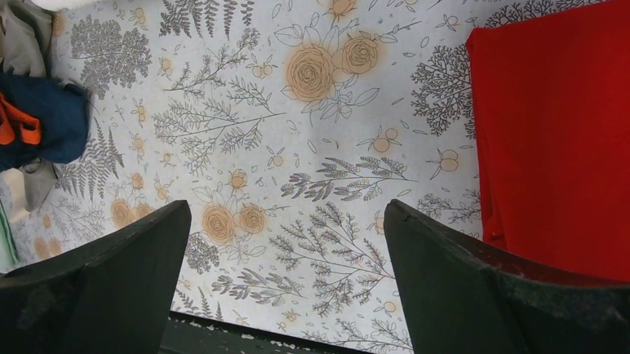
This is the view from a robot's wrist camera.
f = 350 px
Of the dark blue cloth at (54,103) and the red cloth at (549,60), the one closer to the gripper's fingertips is the red cloth.
